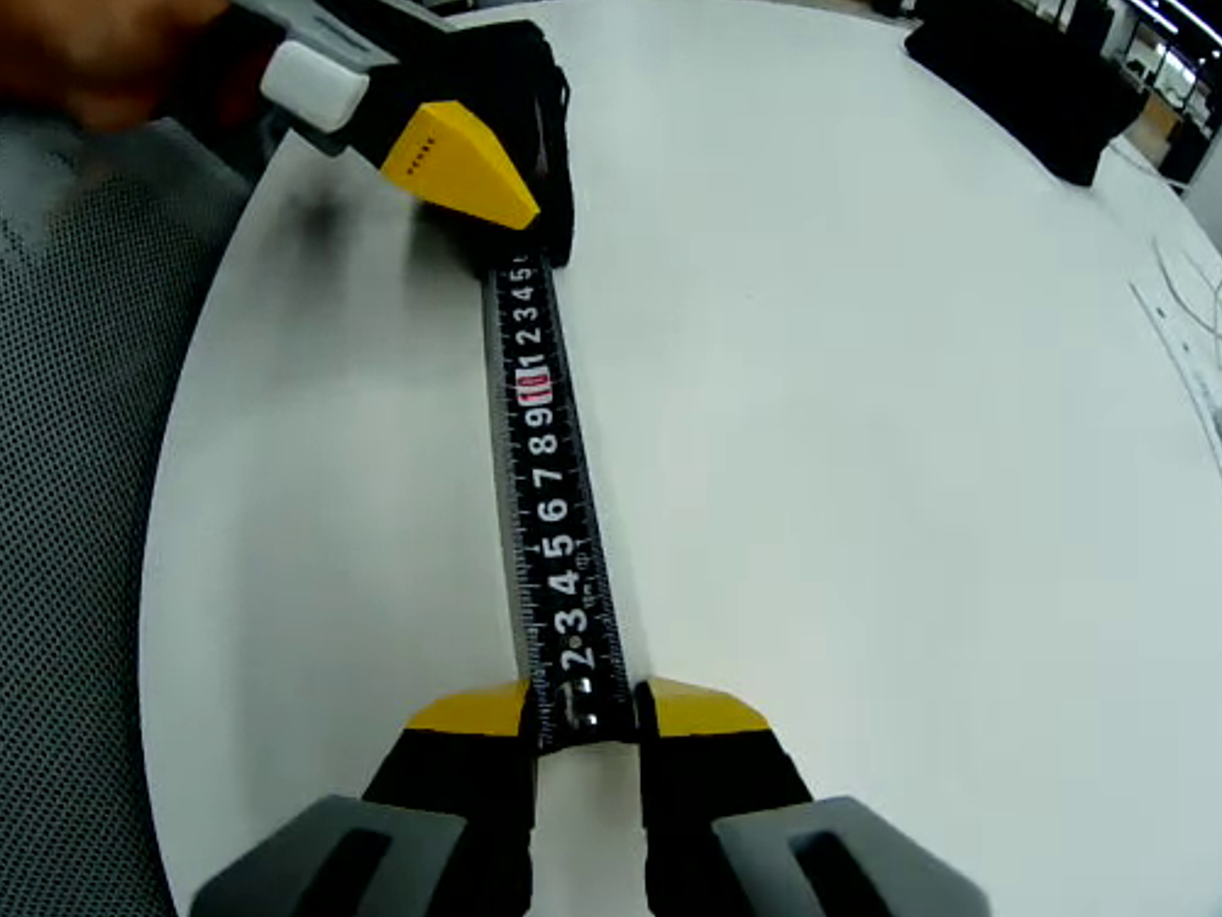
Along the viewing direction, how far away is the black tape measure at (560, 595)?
12.2 centimeters
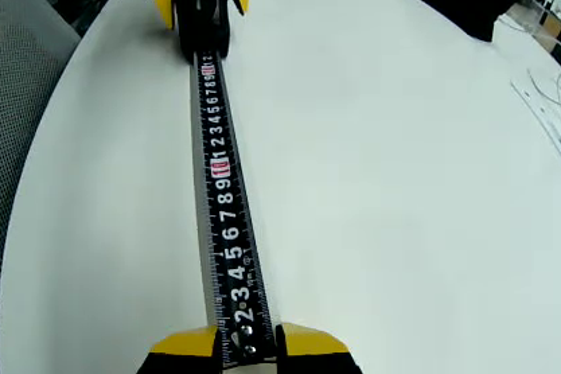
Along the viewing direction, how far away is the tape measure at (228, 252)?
13.9 centimeters
